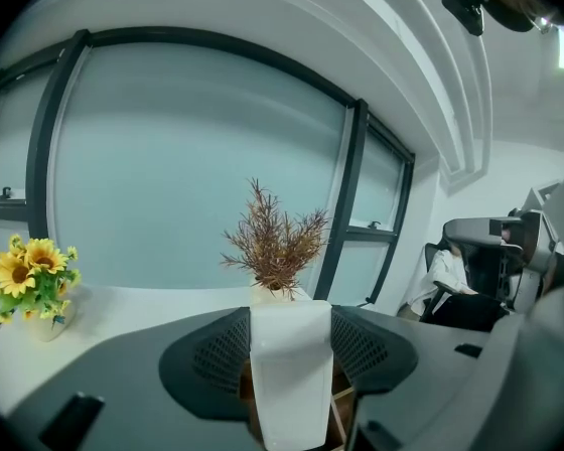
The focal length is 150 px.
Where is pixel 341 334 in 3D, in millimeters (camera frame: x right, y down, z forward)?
(35, 65, 74)

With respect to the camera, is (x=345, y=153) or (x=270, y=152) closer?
(x=270, y=152)

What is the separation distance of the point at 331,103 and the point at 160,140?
0.929 m

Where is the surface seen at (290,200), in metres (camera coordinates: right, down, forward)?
(0.045, -0.132, 0.807)

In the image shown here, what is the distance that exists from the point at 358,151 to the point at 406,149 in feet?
2.582

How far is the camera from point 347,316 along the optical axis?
74 millimetres

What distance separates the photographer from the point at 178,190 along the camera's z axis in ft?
1.882

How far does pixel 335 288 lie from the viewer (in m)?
1.161

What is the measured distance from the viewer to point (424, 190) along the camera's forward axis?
1.119 meters

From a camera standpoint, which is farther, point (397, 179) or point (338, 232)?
point (397, 179)

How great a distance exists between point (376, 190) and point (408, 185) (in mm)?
523

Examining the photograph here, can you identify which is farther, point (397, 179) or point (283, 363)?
point (397, 179)

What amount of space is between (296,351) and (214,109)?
0.810 metres

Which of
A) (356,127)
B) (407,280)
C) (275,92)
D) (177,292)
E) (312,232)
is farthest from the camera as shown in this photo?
(407,280)

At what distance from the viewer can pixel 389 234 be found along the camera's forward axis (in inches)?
49.35

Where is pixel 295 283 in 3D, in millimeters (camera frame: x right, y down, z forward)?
(28, 121, 303)

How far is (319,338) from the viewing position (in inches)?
3.35

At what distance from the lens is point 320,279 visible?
98.9cm

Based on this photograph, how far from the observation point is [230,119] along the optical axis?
58.7 centimetres

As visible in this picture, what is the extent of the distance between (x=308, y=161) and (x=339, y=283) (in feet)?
3.198

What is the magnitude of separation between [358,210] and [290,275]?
3.151ft

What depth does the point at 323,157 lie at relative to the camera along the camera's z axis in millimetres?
831

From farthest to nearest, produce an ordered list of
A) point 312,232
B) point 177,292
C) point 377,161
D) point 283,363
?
point 377,161 > point 177,292 > point 312,232 > point 283,363
